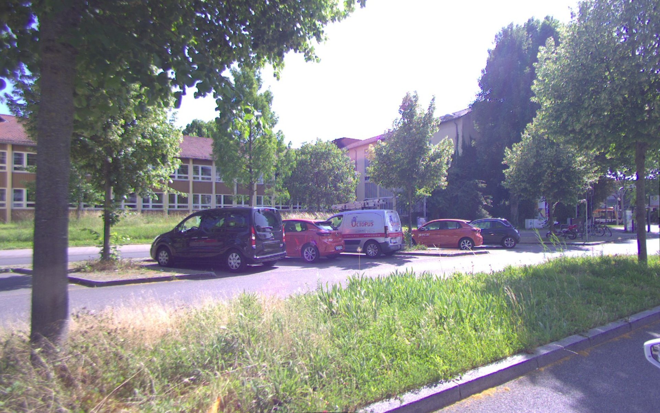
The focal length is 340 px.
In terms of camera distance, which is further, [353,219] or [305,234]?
[353,219]

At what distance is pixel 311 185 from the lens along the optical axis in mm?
36484

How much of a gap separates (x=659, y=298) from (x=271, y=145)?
25.7m

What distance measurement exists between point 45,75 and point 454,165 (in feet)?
133

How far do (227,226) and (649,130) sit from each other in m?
10.0

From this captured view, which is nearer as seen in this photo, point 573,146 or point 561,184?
point 573,146

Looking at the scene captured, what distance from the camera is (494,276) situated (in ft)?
19.1

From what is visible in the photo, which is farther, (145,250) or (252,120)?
(145,250)

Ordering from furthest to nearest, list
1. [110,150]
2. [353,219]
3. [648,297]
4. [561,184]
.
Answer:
[561,184], [353,219], [110,150], [648,297]

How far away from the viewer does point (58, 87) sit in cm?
256

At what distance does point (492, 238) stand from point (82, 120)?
17.2 meters

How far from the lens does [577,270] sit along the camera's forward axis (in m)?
7.24

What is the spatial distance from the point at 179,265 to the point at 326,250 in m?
4.39

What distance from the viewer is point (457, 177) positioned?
36.5 meters

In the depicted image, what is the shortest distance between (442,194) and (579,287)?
3137 centimetres

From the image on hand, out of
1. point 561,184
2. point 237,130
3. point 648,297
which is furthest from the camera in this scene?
point 561,184

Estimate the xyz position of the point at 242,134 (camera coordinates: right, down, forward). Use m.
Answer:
(-1.22, -0.96, 4.58)

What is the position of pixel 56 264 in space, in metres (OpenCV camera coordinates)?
(-7.81, 1.50, 9.59)

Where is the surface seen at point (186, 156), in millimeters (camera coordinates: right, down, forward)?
(-18466, -6443, 42797)

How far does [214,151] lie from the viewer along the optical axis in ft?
91.2

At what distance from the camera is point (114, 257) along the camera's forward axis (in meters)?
9.19

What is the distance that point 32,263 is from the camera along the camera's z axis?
32.0 feet

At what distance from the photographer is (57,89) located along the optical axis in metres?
2.55
